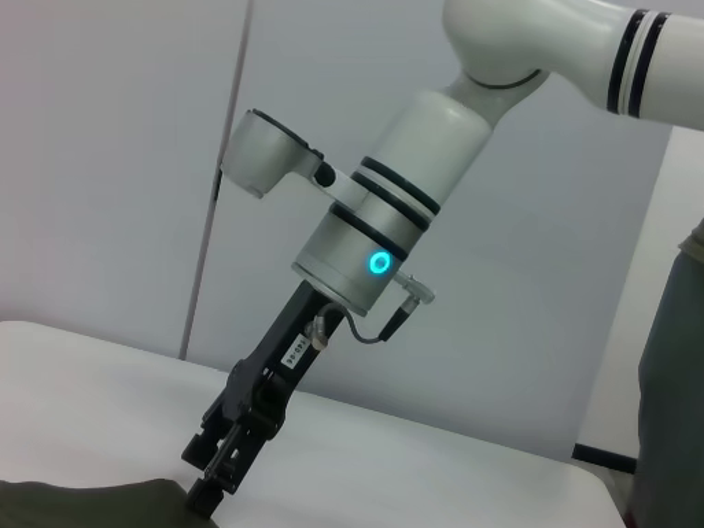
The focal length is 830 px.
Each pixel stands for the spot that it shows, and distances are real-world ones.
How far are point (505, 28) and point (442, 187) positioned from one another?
9.3 cm

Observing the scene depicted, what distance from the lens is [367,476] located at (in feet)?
2.14

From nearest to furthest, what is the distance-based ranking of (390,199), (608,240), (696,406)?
(390,199) → (608,240) → (696,406)

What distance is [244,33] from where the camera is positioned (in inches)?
29.48

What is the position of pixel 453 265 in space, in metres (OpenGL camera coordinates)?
(0.094, -0.001, -0.783)

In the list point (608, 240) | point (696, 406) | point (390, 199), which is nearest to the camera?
point (390, 199)

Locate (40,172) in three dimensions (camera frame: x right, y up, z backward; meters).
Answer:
(-0.298, 0.088, -0.791)

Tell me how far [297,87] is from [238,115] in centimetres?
6.1

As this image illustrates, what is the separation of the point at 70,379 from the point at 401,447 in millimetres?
288

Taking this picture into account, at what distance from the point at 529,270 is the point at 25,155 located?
0.49 metres

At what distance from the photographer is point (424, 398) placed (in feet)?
2.65

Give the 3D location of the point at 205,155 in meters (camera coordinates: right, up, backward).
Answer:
(-0.137, 0.102, -0.776)

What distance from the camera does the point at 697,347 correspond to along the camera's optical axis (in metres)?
1.06

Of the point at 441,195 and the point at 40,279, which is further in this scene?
the point at 40,279

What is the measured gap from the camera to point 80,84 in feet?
2.53

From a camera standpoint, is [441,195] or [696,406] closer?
[441,195]

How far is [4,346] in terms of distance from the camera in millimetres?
738

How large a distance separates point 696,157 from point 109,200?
194.8cm

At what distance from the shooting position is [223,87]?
76.1cm

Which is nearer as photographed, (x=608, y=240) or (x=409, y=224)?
(x=409, y=224)

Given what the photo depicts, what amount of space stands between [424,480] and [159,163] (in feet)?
1.23

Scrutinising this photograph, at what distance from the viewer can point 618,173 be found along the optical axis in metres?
0.76

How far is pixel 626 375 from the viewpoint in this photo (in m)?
2.51
